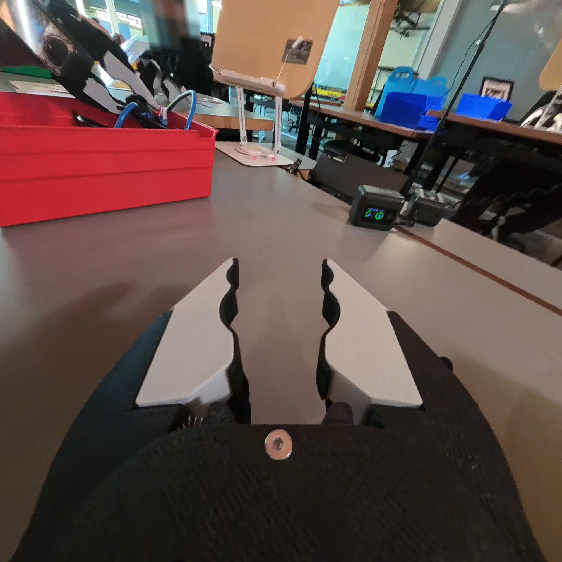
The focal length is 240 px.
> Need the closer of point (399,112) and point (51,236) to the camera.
point (51,236)
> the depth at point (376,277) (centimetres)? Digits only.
31.0
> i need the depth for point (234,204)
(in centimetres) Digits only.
41.4
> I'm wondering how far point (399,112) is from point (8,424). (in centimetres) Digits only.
205.7
